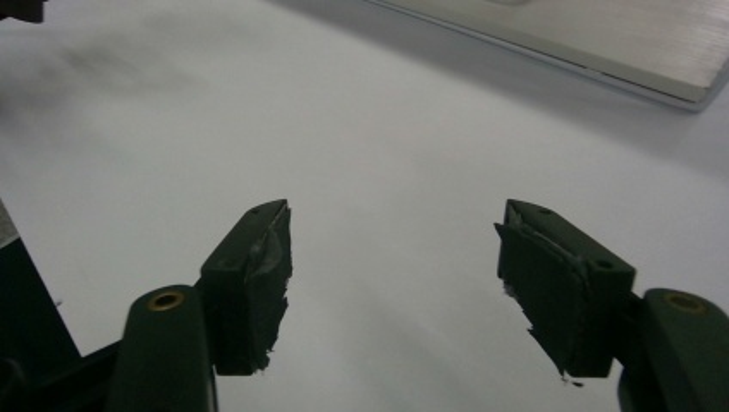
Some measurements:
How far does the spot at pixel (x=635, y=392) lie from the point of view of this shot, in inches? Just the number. 2.5
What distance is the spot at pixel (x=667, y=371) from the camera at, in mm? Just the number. 54
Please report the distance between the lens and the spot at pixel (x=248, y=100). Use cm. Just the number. 27.1
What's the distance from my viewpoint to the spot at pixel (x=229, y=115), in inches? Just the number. 10.4
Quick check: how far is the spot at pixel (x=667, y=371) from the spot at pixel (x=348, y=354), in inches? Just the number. 4.9
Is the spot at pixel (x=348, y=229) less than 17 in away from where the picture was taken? yes
